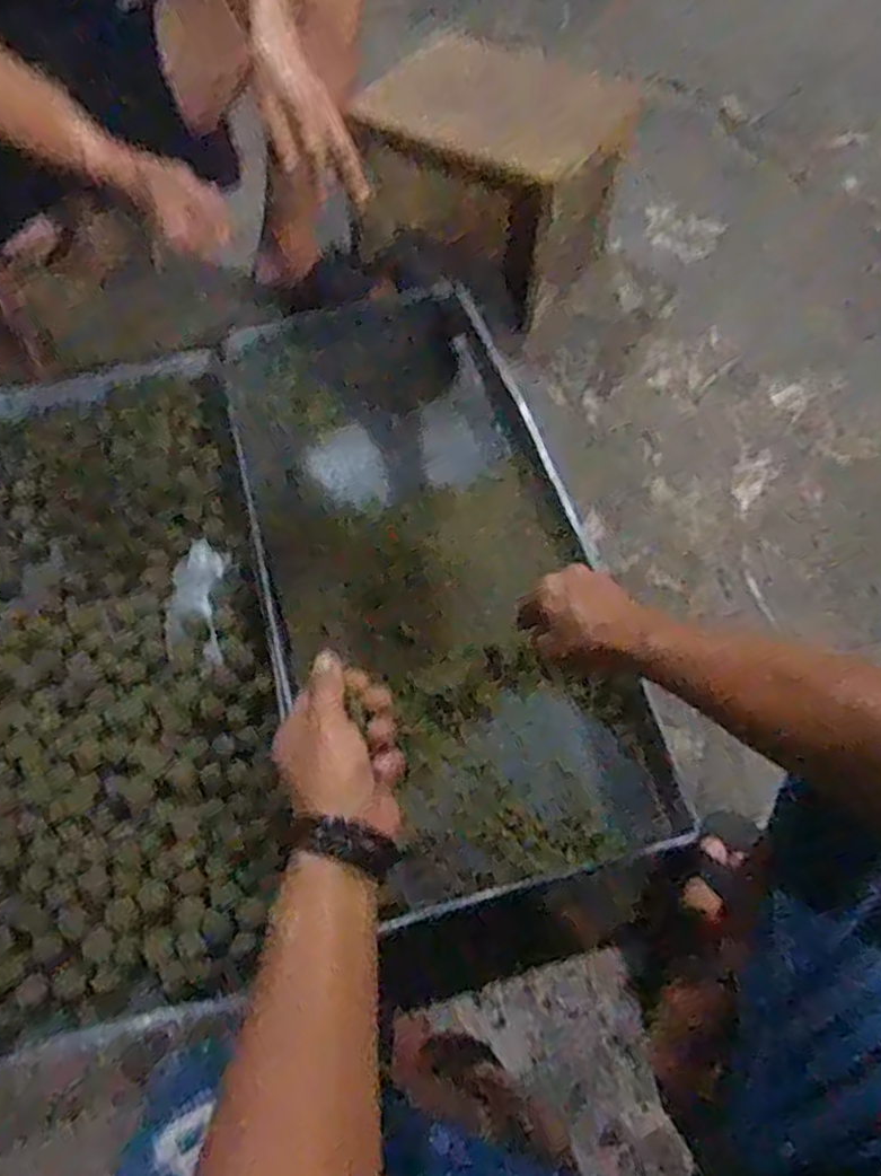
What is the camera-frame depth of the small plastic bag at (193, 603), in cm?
92.1
